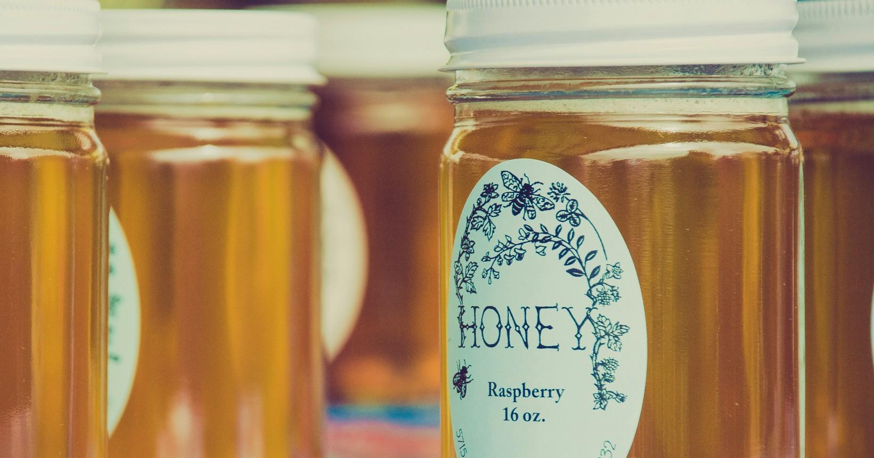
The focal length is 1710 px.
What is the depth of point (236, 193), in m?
0.428
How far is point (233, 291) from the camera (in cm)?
42.7
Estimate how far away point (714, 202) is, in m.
0.367
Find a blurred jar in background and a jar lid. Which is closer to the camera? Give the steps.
Blurred jar in background: at (390, 190), depth: about 51.8 cm
Jar lid: at (208, 46), depth: about 42.2 cm
Comparison: 42.2 < 51.8
Answer: jar lid
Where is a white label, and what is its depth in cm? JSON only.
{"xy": [121, 324], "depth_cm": 41.9}
